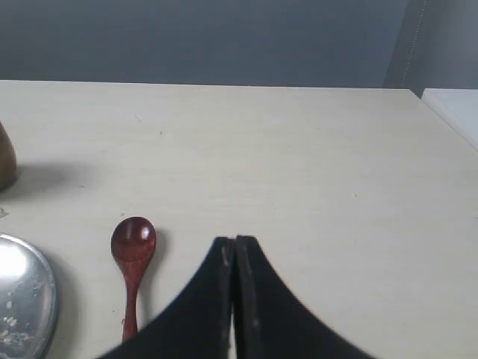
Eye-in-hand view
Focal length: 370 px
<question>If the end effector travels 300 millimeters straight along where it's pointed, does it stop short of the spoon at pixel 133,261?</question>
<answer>No.</answer>
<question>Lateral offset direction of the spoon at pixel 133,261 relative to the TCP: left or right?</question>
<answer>left</answer>
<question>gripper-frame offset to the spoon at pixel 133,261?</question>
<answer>Left 87 millimeters; down 117 millimeters; forward 169 millimeters.</answer>
